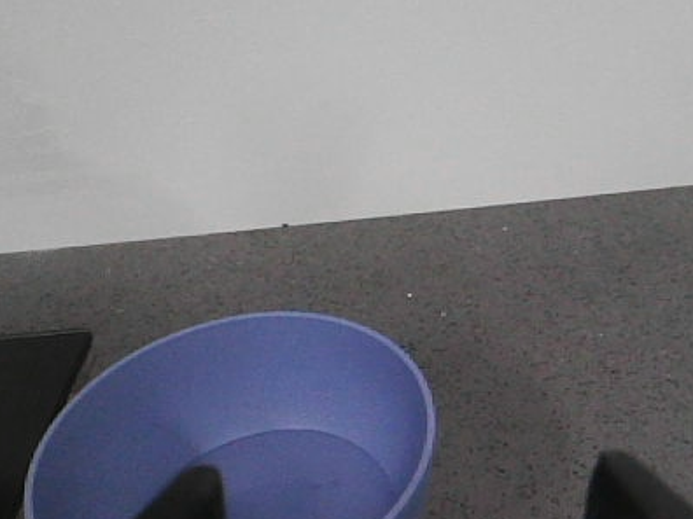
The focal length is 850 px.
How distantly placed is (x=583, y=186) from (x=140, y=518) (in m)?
0.514

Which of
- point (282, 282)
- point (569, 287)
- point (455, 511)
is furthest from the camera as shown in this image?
point (282, 282)

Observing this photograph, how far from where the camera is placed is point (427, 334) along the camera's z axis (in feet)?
1.533

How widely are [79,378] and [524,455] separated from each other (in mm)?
246

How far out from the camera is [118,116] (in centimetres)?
54.7

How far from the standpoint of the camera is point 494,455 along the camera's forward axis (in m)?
0.386

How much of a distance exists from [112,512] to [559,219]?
0.325 metres

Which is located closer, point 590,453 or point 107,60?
point 590,453

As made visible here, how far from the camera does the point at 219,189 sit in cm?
57.7

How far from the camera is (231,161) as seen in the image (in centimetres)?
56.5

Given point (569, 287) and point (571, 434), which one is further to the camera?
point (569, 287)

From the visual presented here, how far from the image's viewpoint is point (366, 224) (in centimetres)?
56.9

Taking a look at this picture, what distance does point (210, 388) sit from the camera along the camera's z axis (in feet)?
1.289

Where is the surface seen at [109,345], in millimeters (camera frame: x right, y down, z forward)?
(-135, 49, 500)

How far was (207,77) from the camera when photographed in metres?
0.532

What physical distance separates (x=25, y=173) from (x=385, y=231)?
0.766 ft

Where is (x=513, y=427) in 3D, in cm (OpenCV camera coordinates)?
(7.9, 8.0, 39.9)

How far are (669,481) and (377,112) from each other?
0.950 feet

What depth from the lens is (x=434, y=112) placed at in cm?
54.2

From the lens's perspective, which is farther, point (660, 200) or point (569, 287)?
point (660, 200)

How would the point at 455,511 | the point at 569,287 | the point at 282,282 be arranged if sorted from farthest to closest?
the point at 282,282 → the point at 569,287 → the point at 455,511

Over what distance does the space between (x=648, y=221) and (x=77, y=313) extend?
0.354 meters

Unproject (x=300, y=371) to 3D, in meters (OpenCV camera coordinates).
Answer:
(-0.021, 0.051, 0.391)
